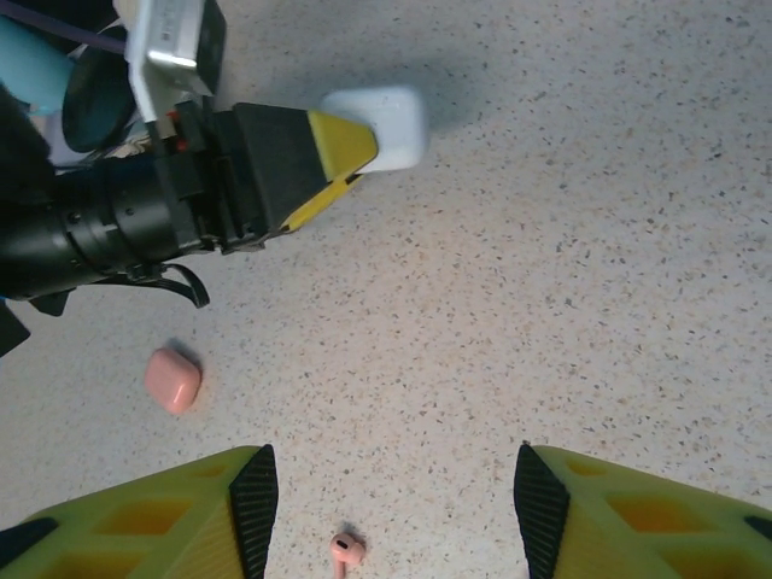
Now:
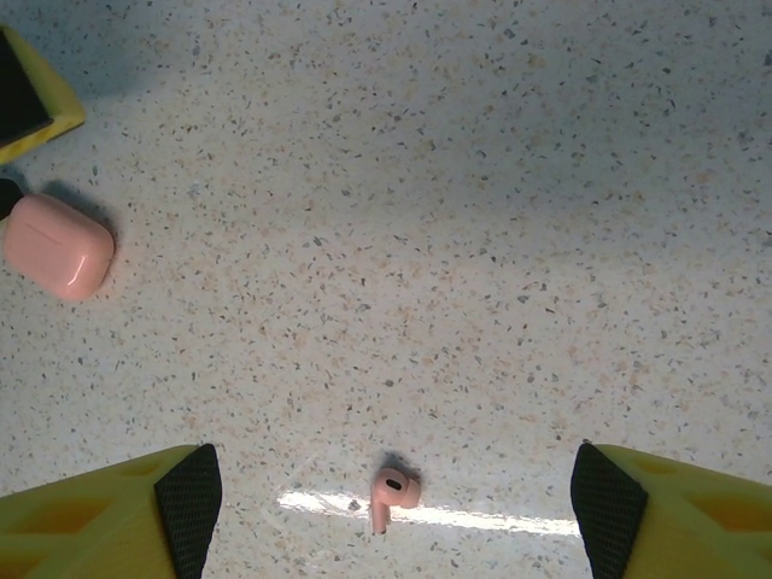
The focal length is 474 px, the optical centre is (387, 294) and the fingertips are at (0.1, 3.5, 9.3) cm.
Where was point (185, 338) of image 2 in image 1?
[234, 438]
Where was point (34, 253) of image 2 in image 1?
[158, 384]
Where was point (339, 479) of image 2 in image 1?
[317, 541]
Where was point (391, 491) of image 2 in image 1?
[340, 549]
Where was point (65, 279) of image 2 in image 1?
[172, 399]
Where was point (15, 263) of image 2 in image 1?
[150, 389]
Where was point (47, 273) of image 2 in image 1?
[163, 395]
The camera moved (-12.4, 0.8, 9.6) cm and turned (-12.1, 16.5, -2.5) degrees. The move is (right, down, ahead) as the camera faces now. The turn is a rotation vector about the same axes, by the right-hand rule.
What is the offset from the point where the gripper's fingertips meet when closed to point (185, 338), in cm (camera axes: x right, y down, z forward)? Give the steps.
Match in image 1: (234, 438)
Lens distortion: small
With the camera's turn undone = (234, 438) rotated by (12.1, -16.5, 2.5) degrees = (68, 336)
Shift in x = 68 - 185 = -117 px
Pixels from centre = 68 - 387 = -319 px
Depth = (focal length · move right - pixels from centre · move ahead) / shift = (474 · (-12.4) - (-319) · 9.6) / (-117) = (-5877.6 - (-3062.4)) / (-117) = -2815.2 / (-117) = 24.1 cm
Right of the camera = (x - centre x) · depth / focal length = (185 - 387) · 24.1 / 474 = -10.3 cm
Down from the camera = (y - centre y) · depth / focal length = (338 - 294) · 24.1 / 474 = 2.2 cm
From the fingertips = (right, down, depth) - fingertips = (-10.3, 2.2, 24.1) - (0.1, 3.5, 9.3) = (-10.4, -1.3, 14.8) cm
Between the fingers? no
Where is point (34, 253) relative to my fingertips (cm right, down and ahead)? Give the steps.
Match in image 1: (158, 384)
Lens distortion: small
With the camera's turn undone = (158, 384) rotated by (12.1, -16.5, 2.5) degrees = (-40, 275)
Shift in x = -40 - 34 = -74 px
Pixels from centre = -40 - 387 = -427 px
Depth = (focal length · move right - pixels from centre · move ahead) / shift = (474 · (-12.4) - (-427) · 9.6) / (-74) = (-5877.6 - (-4099.2)) / (-74) = -1778.4 / (-74) = 24.0 cm
Right of the camera ≈ -18.1 cm
Down from the camera ≈ -2.1 cm
From the fingertips = (right, down, depth) - fingertips = (-18.1, -2.1, 24.0) - (0.1, 3.5, 9.3) = (-18.2, -5.6, 14.7) cm
Between the fingers? no
